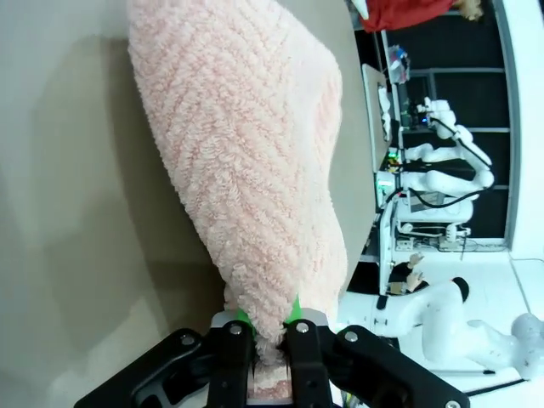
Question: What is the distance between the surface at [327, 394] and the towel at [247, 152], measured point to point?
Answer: 8 centimeters

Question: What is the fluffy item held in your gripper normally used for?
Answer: Drying or wiping things

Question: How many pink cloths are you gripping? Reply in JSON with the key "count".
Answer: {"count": 1}

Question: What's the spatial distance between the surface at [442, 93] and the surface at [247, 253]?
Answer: 449 centimeters

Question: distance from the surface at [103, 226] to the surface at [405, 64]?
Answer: 393 centimeters

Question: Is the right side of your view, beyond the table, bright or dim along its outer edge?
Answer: Very bright, nearly washed out

